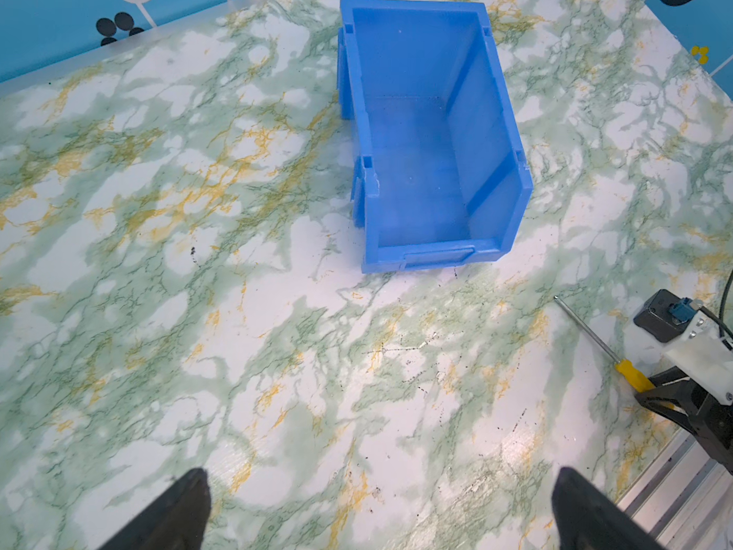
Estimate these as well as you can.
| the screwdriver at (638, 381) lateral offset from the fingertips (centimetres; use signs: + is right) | +29.4 |
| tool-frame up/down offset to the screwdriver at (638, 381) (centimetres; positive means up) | -17.6 |
